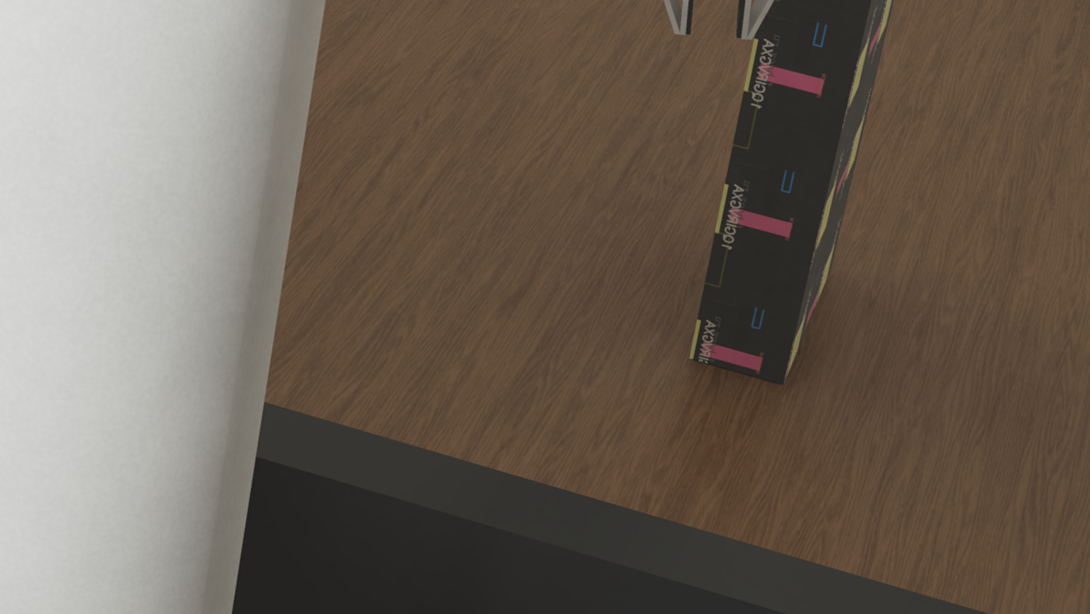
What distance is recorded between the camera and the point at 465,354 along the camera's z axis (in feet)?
8.195

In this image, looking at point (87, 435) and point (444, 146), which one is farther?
point (444, 146)

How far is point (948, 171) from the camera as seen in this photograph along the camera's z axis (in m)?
2.987

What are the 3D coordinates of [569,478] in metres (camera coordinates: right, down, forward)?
(0.023, 0.163, 2.342)

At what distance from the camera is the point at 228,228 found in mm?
346

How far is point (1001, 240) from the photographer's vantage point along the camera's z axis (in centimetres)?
285.9

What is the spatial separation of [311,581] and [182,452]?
0.630 ft

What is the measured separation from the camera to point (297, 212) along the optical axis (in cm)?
269.1

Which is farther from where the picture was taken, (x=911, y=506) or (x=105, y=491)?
(x=911, y=506)

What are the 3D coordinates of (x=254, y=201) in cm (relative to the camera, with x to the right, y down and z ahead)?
(-4.1, -1.5, 34.7)

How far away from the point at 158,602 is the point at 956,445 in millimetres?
2168

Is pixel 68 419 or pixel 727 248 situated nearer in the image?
pixel 68 419

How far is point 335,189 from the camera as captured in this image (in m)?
2.744

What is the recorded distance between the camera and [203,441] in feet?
1.185

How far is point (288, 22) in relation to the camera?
338 mm

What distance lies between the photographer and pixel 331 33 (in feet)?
10.072

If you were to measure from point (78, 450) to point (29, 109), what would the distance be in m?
0.052

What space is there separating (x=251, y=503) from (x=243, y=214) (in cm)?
20.3

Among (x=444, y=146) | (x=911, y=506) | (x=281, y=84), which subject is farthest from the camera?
(x=444, y=146)

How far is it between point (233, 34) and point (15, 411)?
62mm

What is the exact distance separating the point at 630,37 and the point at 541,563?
8.823 ft

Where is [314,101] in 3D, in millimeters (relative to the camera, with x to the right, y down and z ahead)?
(-272, -242, 2912)

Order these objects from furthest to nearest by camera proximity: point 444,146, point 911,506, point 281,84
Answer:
point 444,146, point 911,506, point 281,84
